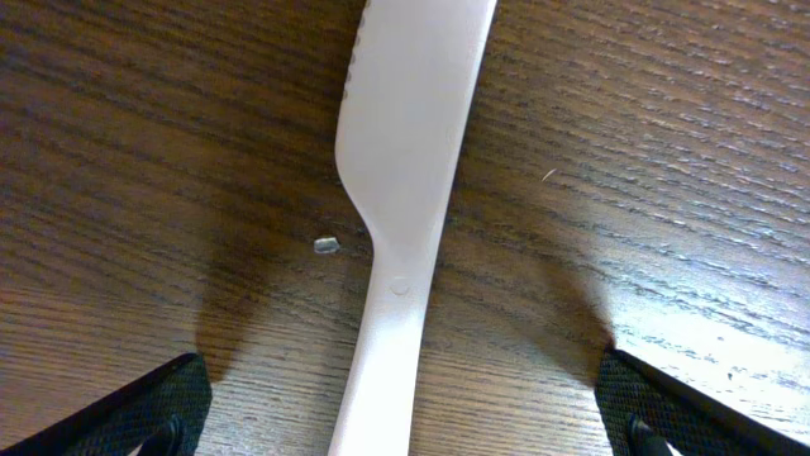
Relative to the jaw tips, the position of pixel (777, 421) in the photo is lower.
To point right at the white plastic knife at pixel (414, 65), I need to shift 0.2 centimetres to the right and 6.6 centimetres up.
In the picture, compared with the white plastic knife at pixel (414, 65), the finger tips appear lower.
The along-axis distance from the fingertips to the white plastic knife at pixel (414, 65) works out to 0.5 centimetres.
